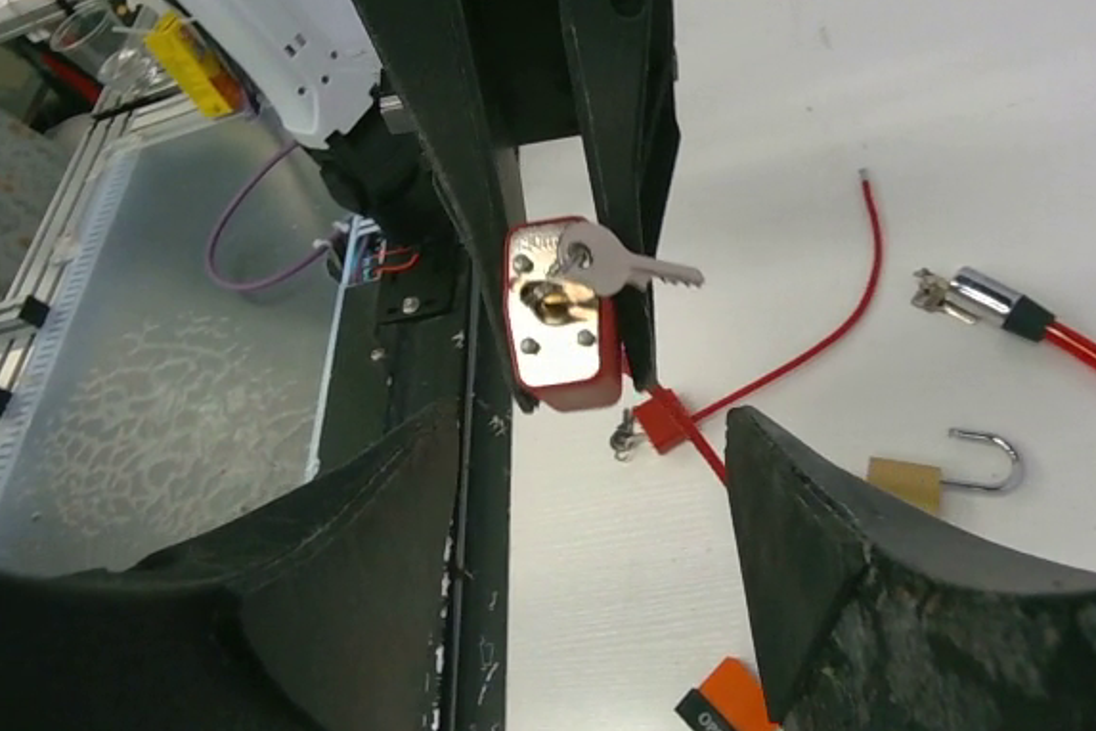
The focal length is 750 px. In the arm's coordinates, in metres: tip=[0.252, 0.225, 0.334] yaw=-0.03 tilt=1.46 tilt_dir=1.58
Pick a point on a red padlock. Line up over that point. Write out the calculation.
Red padlock: pixel (559, 324)
Going straight down, the gripper lands at: (590, 425)
Gap right in the picture ≈ 0.001 m
Gap up in the picture ≈ 0.011 m
Picture right, in the arm's axes = (cos(yaw), sin(yaw)) = (cos(-0.03), sin(-0.03)) = (1.000, -0.030)
Picture up, in the arm's axes = (-sin(yaw), cos(yaw)) = (0.030, 1.000)
Move = gap right × picture right + gap up × picture up = 0.001 × (1.000, -0.030) + 0.011 × (0.030, 1.000) = (0.001, 0.011) m
Goal = tip + move = (0.252, 0.225) + (0.001, 0.011) = (0.253, 0.236) m
Distance to move = √(0.001² + 0.011²) = 0.011 m
Lined up before the move (within 0.02 m)? 0.011 < 0.02, so yes
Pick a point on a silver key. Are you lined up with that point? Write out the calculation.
Silver key: pixel (593, 257)
Going straight down, the gripper lands at: (590, 425)
Gap right in the picture ≈ 0.008 m
Gap up in the picture ≈ 0.021 m
Picture right, in the arm's axes = (cos(yaw), sin(yaw)) = (cos(-0.03), sin(-0.03)) = (1.000, -0.030)
Picture up, in the arm's axes = (-sin(yaw), cos(yaw)) = (0.030, 1.000)
Move = gap right × picture right + gap up × picture up = 0.008 × (1.000, -0.030) + 0.021 × (0.030, 1.000) = (0.009, 0.021) m
Goal = tip + move = (0.252, 0.225) + (0.009, 0.021) = (0.261, 0.246) m
Distance to move = √(0.009² + 0.021²) = 0.023 m
Lined up (within 0.02 m)? 0.023 ≥ 0.02, so no
